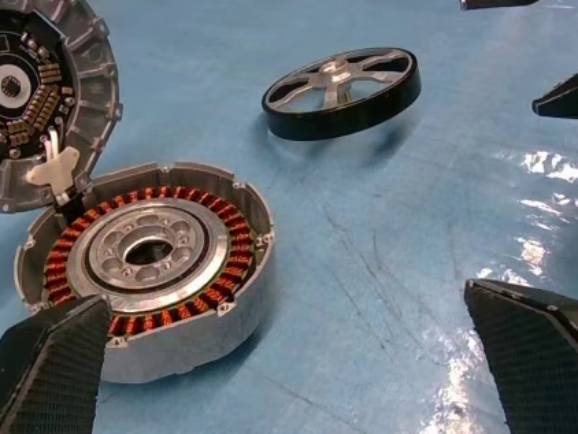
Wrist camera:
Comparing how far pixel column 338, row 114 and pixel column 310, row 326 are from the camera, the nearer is pixel column 310, row 326.
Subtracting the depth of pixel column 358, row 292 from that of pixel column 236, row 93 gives twelve centimetres.
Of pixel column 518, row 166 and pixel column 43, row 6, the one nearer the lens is pixel column 43, row 6.
